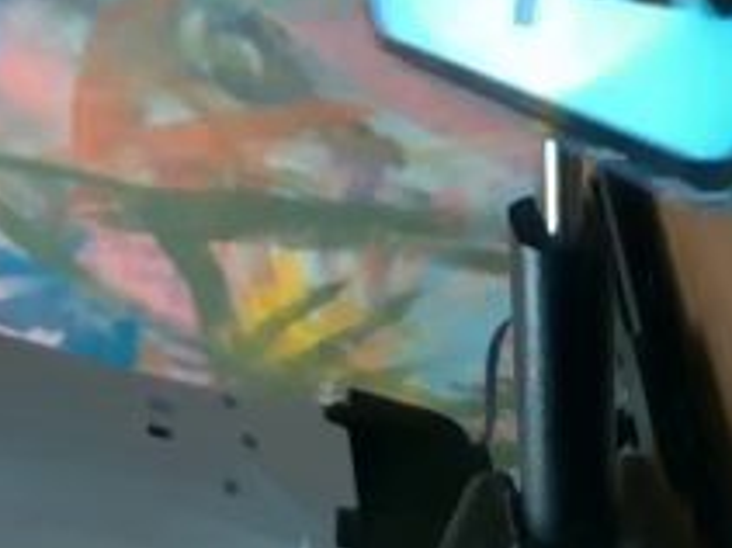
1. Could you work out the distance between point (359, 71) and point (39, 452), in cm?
70.6 centimetres
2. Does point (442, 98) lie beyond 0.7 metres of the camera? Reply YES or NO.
YES
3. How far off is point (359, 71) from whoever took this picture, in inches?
39.2 inches
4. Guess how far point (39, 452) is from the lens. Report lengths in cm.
33.4 centimetres
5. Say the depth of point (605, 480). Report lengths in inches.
3.4 inches
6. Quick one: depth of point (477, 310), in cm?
130.1 centimetres
